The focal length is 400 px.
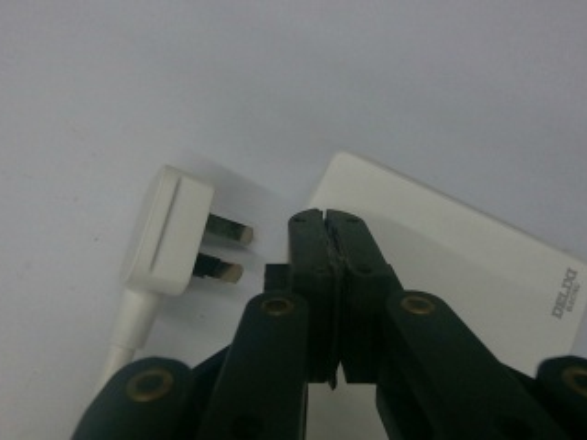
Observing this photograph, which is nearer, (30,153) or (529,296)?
(529,296)

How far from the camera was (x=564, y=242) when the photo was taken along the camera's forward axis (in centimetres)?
14.1

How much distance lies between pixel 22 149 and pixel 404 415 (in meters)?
0.160

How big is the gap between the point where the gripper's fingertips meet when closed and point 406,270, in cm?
2.7

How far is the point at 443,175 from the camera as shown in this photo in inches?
5.75

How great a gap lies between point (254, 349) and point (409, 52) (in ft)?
0.451

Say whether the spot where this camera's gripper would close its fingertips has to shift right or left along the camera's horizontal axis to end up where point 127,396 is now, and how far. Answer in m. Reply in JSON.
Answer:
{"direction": "left", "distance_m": 0.030}

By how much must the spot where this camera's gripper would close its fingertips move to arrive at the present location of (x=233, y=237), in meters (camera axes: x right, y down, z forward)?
(-0.027, -0.001, 0.021)

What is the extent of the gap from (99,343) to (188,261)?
0.184 ft

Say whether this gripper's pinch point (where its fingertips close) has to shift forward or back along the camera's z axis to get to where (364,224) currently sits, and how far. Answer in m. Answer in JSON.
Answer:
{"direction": "back", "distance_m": 0.021}

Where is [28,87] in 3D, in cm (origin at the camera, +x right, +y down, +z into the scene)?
(-10.5, -5.3, 15.5)

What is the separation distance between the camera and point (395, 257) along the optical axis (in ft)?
0.379

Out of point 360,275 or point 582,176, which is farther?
point 582,176

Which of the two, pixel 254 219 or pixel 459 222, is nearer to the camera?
pixel 459 222

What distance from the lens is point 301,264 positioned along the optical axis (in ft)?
0.257

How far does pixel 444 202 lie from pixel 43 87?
156 mm

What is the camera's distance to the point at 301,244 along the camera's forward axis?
0.279 ft

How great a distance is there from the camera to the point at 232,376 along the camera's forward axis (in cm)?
5.5

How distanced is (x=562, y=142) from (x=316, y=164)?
91mm

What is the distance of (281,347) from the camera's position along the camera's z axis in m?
0.061

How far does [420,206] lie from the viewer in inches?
4.66

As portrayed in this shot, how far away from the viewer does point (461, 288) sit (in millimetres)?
114

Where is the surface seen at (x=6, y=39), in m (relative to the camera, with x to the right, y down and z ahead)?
(-0.117, -0.074, 0.160)

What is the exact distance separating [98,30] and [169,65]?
0.035 meters

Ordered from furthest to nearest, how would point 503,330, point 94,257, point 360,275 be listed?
1. point 94,257
2. point 503,330
3. point 360,275

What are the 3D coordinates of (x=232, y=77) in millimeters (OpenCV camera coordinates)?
(-24, -55, 155)

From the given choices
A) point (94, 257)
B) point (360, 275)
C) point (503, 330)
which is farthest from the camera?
point (94, 257)
